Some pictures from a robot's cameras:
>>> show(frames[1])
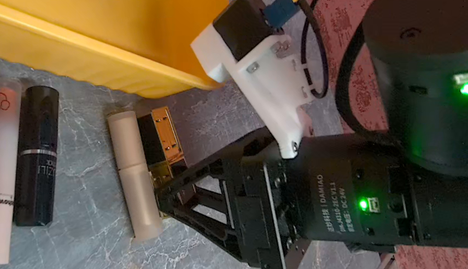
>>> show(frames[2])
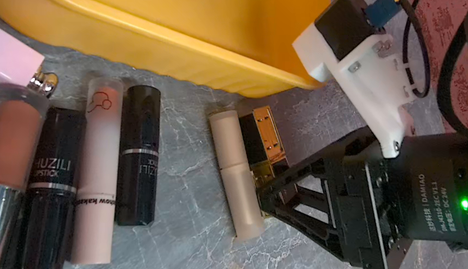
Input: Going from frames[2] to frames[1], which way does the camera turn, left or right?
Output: Right
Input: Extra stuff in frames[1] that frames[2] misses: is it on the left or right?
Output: Right
